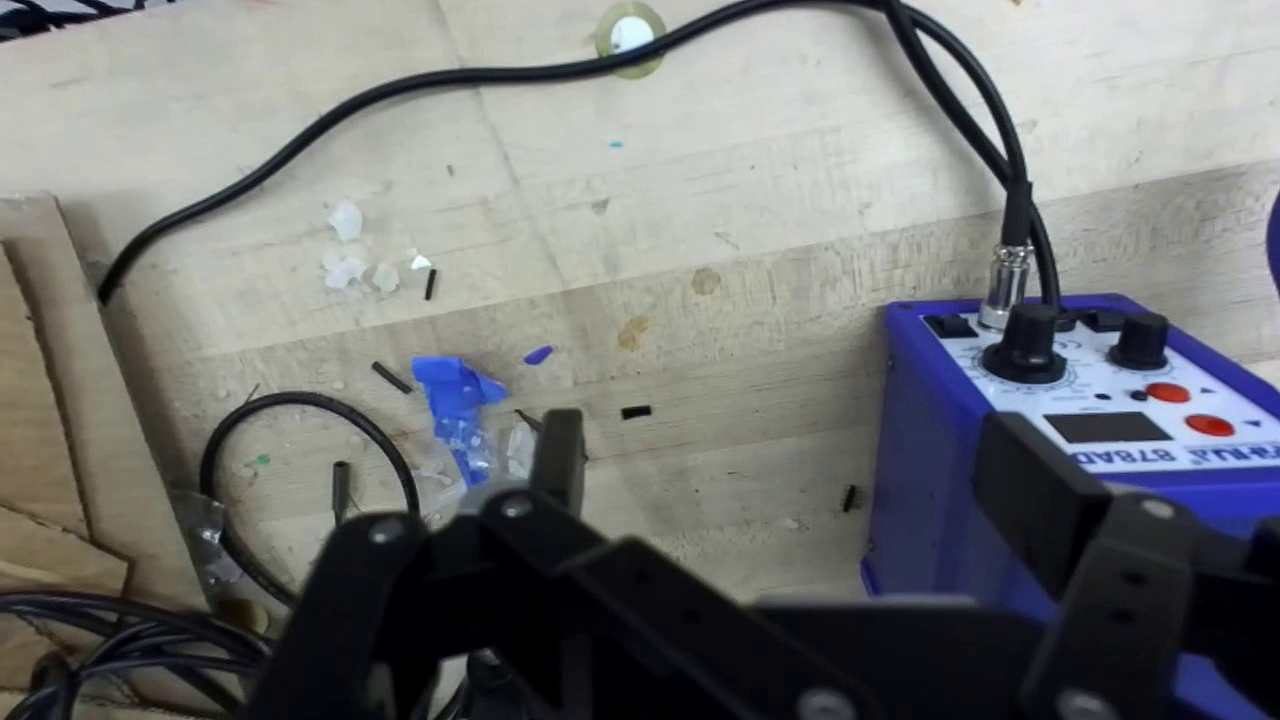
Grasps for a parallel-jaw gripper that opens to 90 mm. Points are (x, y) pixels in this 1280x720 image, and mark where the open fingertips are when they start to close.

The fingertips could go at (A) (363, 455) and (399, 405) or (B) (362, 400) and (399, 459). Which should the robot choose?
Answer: A

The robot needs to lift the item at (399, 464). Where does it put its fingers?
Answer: [[364, 447], [402, 414]]

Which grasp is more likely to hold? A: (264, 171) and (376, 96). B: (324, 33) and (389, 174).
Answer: B

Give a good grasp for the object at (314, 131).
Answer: [[282, 103], [328, 177]]

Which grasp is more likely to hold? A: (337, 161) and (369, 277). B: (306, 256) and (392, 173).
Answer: B

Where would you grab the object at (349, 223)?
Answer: [[320, 194], [381, 244]]

